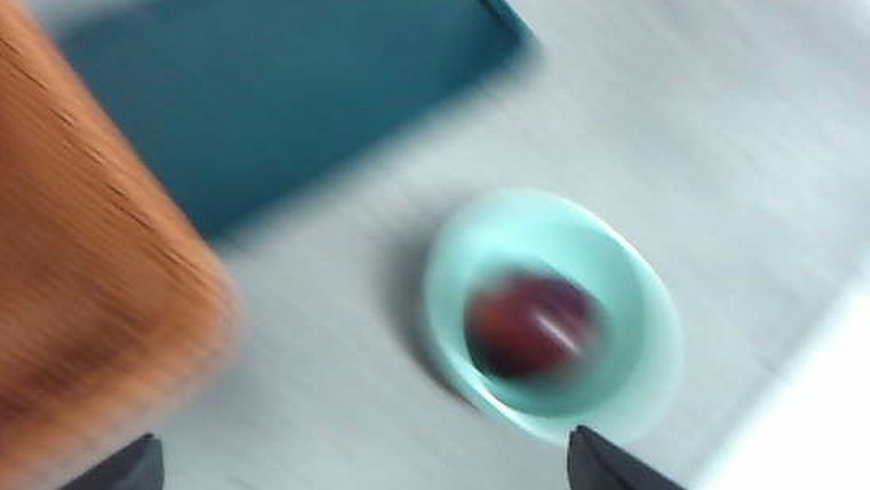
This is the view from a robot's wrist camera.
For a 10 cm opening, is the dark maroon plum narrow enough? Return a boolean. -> True
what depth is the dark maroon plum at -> It's roughly 34.8 cm from the lens.
